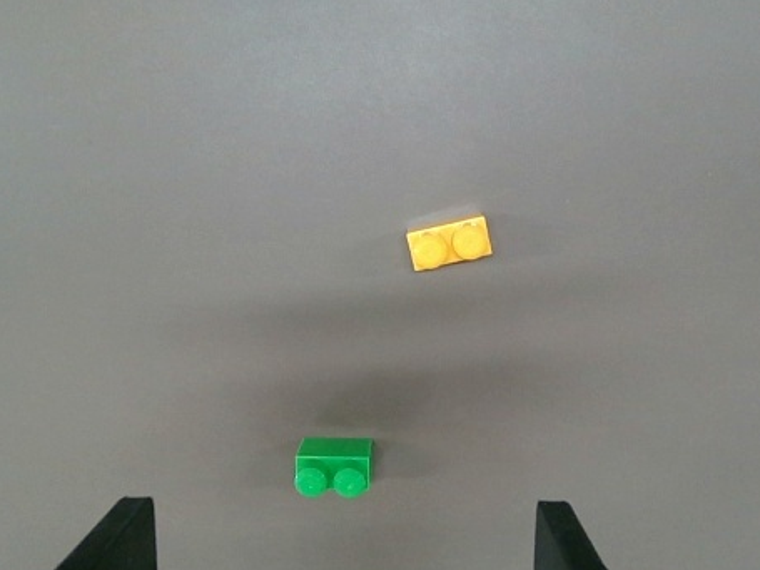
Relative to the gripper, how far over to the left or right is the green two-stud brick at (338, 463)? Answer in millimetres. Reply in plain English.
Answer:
Seen from the wrist camera, the green two-stud brick at (338, 463) is offset from the fingertips by 33 millimetres left.
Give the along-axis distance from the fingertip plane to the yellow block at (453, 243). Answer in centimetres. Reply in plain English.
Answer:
Projected onto the approach axis, the distance from the fingertips to the yellow block at (453, 243) comes to 33.7 centimetres.
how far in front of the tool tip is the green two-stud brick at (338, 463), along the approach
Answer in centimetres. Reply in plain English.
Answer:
The forward offset of the green two-stud brick at (338, 463) from the gripper's fingertips along the gripper's pointing direction is 36.3 centimetres.
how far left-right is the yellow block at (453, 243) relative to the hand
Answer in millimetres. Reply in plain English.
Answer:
To line the gripper up with the yellow block at (453, 243), it needs to move 59 millimetres right.
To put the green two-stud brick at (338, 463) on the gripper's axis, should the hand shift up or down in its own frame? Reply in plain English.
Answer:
In the gripper frame, the vertical direction toward the green two-stud brick at (338, 463) is down.
